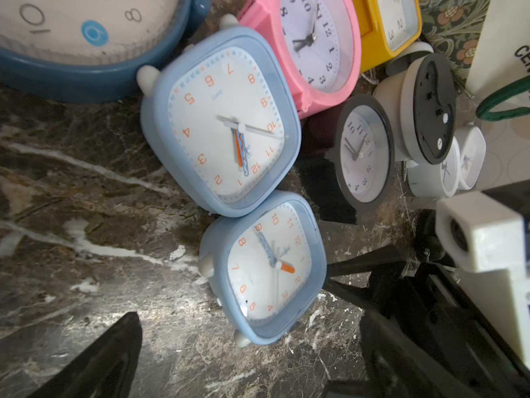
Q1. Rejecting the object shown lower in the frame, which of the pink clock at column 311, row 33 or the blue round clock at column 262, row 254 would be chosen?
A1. The pink clock

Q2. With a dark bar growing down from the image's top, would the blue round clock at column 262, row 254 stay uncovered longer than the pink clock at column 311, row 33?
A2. Yes

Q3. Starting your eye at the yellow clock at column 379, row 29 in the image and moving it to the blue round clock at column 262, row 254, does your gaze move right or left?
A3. Left

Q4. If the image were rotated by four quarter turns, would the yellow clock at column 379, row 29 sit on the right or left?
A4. Right

